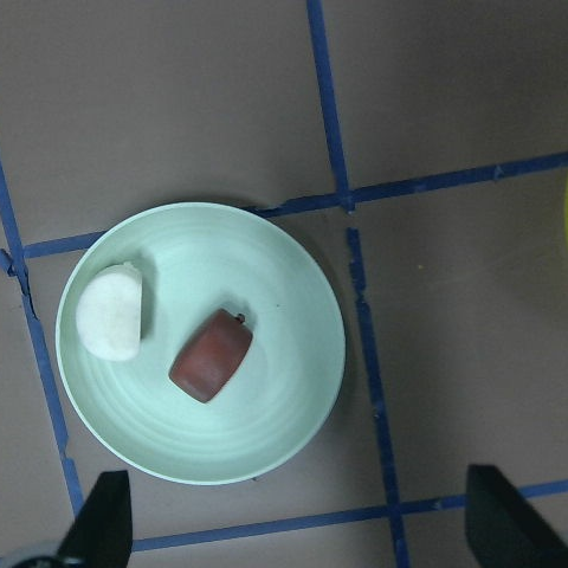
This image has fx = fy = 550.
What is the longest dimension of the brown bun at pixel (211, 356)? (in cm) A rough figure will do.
That's around 6 centimetres.
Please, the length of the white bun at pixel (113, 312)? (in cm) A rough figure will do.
It measures roughly 6 centimetres.
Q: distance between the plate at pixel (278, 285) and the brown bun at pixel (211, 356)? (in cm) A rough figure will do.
Somewhere around 6 centimetres.
